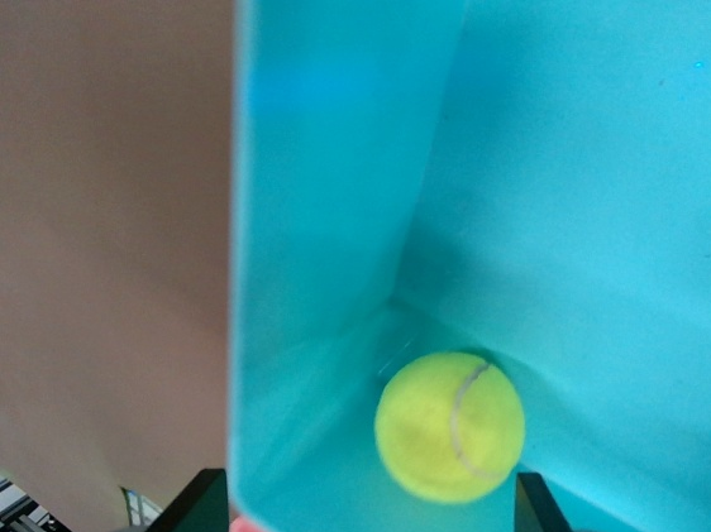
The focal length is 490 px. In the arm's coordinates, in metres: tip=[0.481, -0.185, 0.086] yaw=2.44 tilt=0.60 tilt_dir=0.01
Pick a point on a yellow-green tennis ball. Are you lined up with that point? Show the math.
Yellow-green tennis ball: pixel (451, 422)
Going straight down, the gripper lands at: (430, 406)
Gap right in the picture ≈ 0.010 m
Gap up in the picture ≈ -0.005 m
Picture right, in the arm's axes = (cos(yaw), sin(yaw)) = (cos(2.44), sin(2.44)) = (-0.764, 0.645)
Picture up, in the arm's axes = (-sin(yaw), cos(yaw)) = (-0.645, -0.764)
Move = gap right * picture right + gap up * picture up = 0.010 * (-0.764, 0.645) + (-0.005) * (-0.645, -0.764) = (-0.004, 0.010) m
Goal = tip + move = (0.481, -0.185) + (-0.004, 0.010) = (0.477, -0.175) m
Length of the move = sqrt((-0.004)^2 + 0.010^2) = 0.011 m
Lined up (within 0.02 m)? 0.011 < 0.02, so yes
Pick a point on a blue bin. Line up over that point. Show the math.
Blue bin: pixel (561, 188)
Going straight down, the gripper lands at: (430, 406)
Gap right in the picture ≈ 0.032 m
Gap up in the picture ≈ 0.082 m
Picture right, in the arm's axes = (cos(yaw), sin(yaw)) = (cos(2.44), sin(2.44)) = (-0.764, 0.645)
Picture up, in the arm's axes = (-sin(yaw), cos(yaw)) = (-0.645, -0.764)
Move = gap right * picture right + gap up * picture up = 0.032 * (-0.764, 0.645) + 0.082 * (-0.645, -0.764) = (-0.077, -0.042) m
Goal = tip + move = (0.481, -0.185) + (-0.077, -0.042) = (0.404, -0.227) m
Length of the move = sqrt((-0.077)^2 + (-0.042)^2) = 0.088 m
Already lined up (within 0.02 m)? 0.088 >= 0.02, so no
